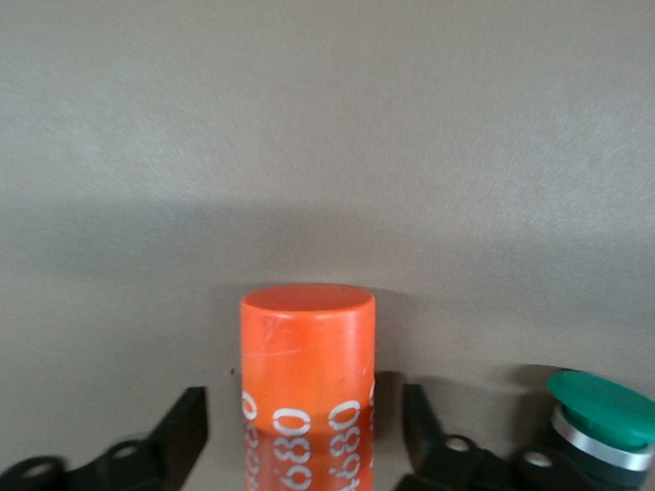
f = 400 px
What translation of the gripper, in its own frame, lands the fingertips on the orange cylinder seen at (307,347) (millimetres)? Spell it out. four millimetres right, thirty-seven millimetres up, forty-three millimetres back
